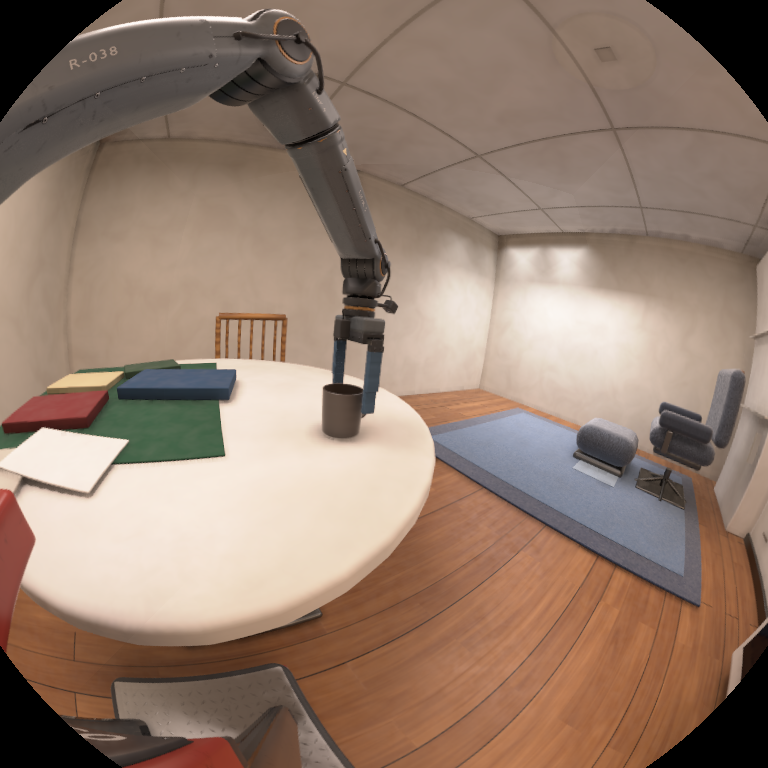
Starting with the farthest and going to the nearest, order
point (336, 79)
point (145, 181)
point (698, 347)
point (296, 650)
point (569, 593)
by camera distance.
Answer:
1. point (698, 347)
2. point (145, 181)
3. point (336, 79)
4. point (569, 593)
5. point (296, 650)

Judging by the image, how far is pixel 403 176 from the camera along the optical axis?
2.578m

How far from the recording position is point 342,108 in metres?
1.400

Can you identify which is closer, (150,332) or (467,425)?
(150,332)

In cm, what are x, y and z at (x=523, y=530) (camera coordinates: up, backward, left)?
(-82.5, -129.2, -78.5)

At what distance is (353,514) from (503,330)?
4.443 meters

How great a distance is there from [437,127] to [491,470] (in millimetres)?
2774

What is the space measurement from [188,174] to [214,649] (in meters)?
3.244

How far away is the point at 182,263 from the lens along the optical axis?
1.879 metres

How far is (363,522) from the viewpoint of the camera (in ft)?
1.053

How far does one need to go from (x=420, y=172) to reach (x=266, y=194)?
1637 mm

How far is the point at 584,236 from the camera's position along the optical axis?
2.816m

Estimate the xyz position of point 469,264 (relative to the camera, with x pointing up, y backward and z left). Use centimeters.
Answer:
(178.7, -379.7, -127.9)

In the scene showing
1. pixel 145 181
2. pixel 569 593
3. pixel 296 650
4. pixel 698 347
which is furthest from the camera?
pixel 698 347

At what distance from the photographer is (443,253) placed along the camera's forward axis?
347.2 centimetres

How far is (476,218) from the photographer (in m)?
3.511

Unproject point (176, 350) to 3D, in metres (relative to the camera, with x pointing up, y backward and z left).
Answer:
(0.306, -2.060, 1.897)

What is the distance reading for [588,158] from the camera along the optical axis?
133.3cm

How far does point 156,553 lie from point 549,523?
1.771 m

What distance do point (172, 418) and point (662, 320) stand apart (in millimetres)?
4226

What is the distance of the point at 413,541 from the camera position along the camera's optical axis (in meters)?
1.216

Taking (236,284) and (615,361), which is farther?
(615,361)

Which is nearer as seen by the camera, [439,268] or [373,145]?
[373,145]
